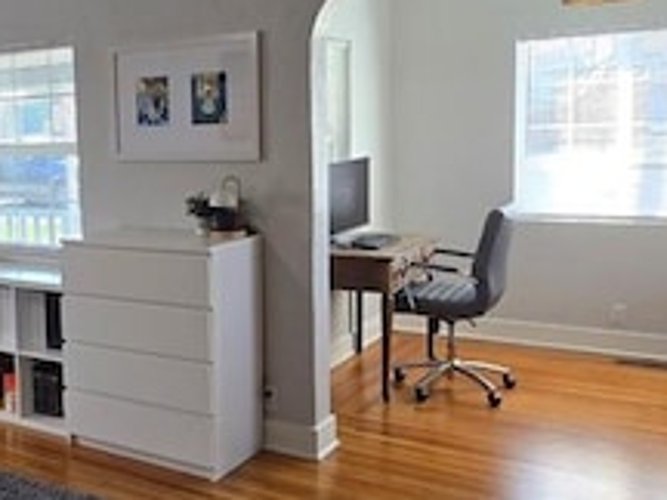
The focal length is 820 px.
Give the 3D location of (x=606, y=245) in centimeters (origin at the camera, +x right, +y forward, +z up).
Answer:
(150, 544, 5)

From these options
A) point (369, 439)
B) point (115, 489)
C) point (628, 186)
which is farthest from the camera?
point (628, 186)

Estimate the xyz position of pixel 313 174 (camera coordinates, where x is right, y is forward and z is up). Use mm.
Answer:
(-109, 3497, 319)

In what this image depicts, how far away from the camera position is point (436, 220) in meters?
5.75

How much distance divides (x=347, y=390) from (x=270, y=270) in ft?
3.97

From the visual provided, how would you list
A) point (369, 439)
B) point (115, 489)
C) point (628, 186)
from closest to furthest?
point (115, 489)
point (369, 439)
point (628, 186)

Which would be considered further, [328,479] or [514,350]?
[514,350]

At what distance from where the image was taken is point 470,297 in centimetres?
450

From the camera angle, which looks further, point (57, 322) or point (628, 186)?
point (628, 186)

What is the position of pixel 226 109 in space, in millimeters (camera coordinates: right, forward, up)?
(-477, 3559, 616)

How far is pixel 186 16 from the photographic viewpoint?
3569 millimetres

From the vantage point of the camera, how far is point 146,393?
11.3ft

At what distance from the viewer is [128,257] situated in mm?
3358

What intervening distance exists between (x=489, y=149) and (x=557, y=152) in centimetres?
38

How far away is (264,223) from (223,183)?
255mm

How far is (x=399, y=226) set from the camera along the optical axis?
5.86 meters

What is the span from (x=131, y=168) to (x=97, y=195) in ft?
0.87

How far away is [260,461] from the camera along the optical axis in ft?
11.9

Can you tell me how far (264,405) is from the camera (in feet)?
12.1

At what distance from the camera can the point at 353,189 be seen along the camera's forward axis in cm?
490

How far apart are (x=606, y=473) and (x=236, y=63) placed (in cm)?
222

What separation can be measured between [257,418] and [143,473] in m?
0.56

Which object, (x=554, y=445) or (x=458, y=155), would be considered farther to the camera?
(x=458, y=155)
